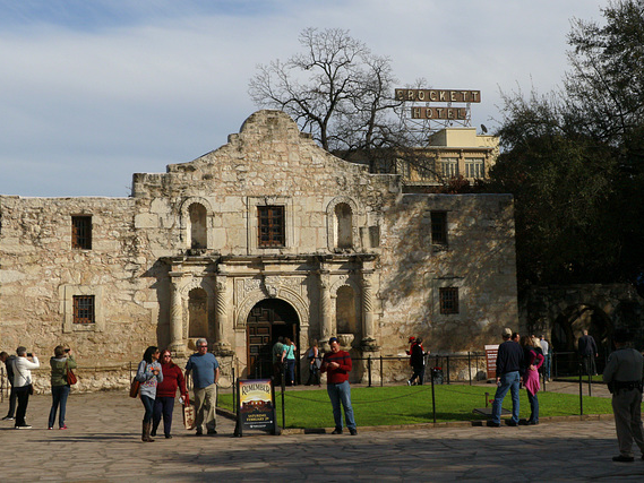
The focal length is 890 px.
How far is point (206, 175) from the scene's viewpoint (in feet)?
87.5

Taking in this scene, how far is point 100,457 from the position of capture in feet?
41.1

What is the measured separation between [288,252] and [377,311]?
10.9 feet

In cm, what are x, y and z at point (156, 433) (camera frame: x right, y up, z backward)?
(-291, -339, -1570)

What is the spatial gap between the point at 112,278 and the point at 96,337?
1.76 m

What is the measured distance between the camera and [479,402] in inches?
754

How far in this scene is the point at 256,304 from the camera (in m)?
27.0

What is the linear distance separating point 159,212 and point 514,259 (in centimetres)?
1127

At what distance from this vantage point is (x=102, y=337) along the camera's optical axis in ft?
85.0

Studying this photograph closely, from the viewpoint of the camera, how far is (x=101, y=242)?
2605cm

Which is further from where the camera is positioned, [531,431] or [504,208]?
[504,208]

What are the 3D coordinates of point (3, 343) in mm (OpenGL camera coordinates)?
(-9006, -2885, -25299)

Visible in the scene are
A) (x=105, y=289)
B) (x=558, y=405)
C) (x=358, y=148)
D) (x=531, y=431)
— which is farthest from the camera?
(x=358, y=148)

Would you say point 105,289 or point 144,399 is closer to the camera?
point 144,399

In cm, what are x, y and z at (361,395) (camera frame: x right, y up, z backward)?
(95, -370, -2140)

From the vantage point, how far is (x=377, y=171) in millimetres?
41784

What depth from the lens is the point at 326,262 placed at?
1062 inches

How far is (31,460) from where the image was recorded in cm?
1221

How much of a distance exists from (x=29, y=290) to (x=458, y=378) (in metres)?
13.1

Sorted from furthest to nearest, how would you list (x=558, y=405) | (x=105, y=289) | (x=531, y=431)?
(x=105, y=289), (x=558, y=405), (x=531, y=431)

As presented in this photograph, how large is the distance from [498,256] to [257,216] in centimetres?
781

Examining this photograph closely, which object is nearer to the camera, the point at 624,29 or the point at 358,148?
the point at 624,29

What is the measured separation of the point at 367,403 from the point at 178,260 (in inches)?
352
